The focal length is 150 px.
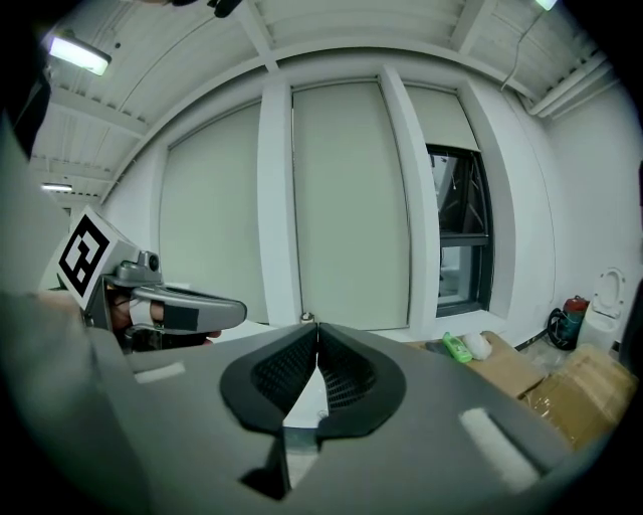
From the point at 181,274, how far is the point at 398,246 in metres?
2.099

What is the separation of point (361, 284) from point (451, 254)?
93.5 centimetres

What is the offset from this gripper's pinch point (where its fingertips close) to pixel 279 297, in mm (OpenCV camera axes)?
(-269, 237, 858)

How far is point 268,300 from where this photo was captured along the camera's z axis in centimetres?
98.0

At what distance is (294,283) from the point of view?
3.290 feet

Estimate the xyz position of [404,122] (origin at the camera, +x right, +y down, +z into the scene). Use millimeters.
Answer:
(554, -876, 748)

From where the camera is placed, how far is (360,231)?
1007mm

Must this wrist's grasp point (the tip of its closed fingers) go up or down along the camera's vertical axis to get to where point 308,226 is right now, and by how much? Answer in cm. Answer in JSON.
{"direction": "up", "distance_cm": 24.1}

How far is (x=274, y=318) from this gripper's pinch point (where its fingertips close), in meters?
1.012

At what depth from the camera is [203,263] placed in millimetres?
1223

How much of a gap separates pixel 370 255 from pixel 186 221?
5.812ft

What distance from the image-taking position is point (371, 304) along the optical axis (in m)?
1.026

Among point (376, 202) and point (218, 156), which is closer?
point (376, 202)

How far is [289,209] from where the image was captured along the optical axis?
98.1 centimetres

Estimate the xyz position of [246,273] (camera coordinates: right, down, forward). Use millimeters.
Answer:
(-601, 158, 1144)

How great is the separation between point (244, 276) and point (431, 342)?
133.1cm

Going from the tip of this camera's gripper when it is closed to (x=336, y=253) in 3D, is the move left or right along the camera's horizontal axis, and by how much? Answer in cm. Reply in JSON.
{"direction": "right", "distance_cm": 10.8}

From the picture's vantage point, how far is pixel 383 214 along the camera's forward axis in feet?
3.198

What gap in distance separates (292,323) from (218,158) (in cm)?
158.7

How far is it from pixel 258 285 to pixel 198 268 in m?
0.721

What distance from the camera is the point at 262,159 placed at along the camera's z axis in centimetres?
92.4

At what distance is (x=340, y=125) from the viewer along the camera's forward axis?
96.9 cm

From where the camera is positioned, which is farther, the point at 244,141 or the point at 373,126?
the point at 244,141

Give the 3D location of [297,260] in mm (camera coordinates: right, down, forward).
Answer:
(-169, 47, 1076)

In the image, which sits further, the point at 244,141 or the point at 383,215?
the point at 244,141
